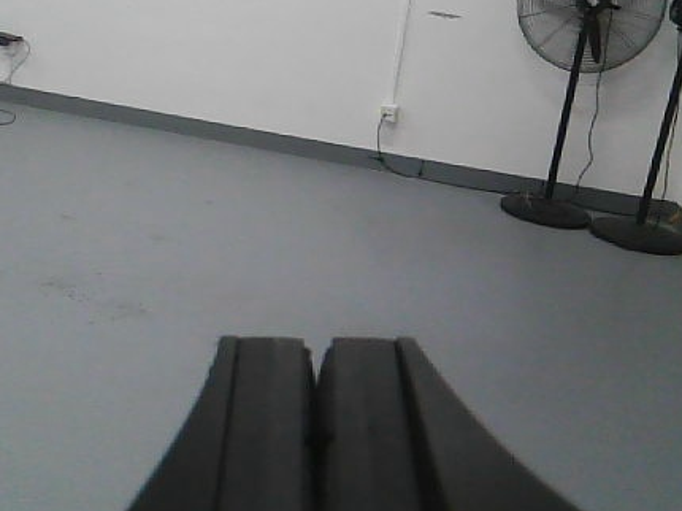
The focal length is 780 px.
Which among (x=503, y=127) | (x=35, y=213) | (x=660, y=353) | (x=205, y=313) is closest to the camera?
(x=205, y=313)

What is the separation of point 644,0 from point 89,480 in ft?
9.89

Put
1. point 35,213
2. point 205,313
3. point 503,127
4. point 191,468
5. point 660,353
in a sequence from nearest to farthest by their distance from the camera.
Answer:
point 191,468, point 205,313, point 660,353, point 35,213, point 503,127

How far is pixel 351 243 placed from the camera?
9.617ft

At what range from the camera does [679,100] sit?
361.6 centimetres

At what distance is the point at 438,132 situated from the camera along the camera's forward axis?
3.89 m

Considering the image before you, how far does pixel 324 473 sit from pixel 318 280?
2.47m

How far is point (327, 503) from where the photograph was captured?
9.8 cm

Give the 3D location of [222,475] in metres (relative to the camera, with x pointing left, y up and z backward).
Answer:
(0.015, -0.027, -0.099)

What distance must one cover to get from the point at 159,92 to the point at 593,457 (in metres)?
3.00

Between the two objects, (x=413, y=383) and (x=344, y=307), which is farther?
(x=344, y=307)

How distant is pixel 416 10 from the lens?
370.3 centimetres

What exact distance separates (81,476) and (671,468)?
128.4 cm

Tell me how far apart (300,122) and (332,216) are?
0.98 meters

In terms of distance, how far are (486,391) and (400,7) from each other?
2.25 metres

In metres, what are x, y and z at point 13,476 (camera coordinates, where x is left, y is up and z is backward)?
(0.613, -0.412, -1.501)

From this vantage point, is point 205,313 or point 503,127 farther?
point 503,127

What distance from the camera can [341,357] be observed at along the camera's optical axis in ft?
0.41

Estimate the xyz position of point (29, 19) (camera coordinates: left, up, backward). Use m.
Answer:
(1.658, 1.252, -4.045)

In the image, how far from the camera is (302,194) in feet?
11.24

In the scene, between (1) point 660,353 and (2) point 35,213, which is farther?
(2) point 35,213

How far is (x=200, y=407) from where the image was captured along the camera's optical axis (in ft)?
0.40

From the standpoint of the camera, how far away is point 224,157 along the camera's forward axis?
379.2 cm
